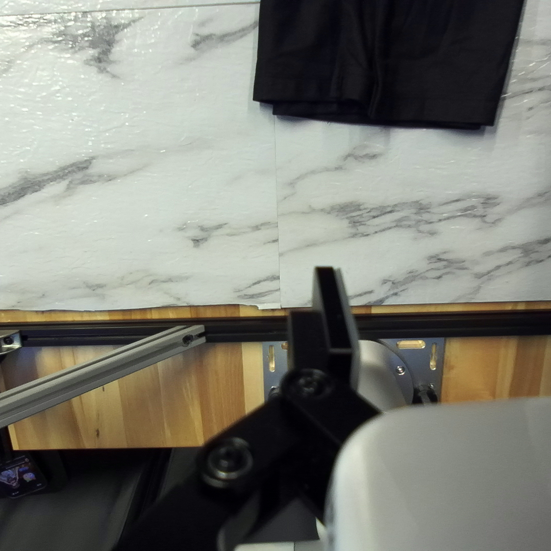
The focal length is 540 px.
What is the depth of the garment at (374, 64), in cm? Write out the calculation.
Actual size: about 20.8 cm
Edge pixels: (257, 64), (508, 64)
Size in pixels = 508 - 257 = 251 px
Distance = focal length * actual size / size in pixels = 540 * 20.8 / 251 = 44.7 cm
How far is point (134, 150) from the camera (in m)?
0.492
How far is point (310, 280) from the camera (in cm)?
53.0
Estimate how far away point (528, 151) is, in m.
0.483
